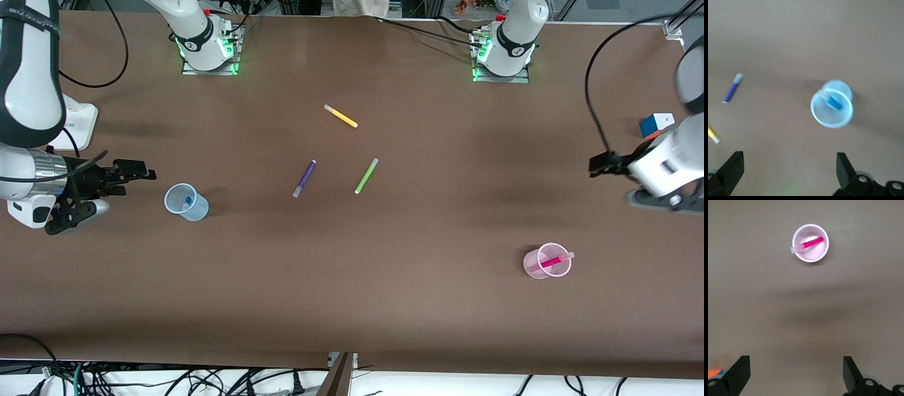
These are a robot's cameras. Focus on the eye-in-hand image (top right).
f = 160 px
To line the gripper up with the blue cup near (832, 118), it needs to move 9 cm right.
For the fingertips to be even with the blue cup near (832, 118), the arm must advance 22 cm.
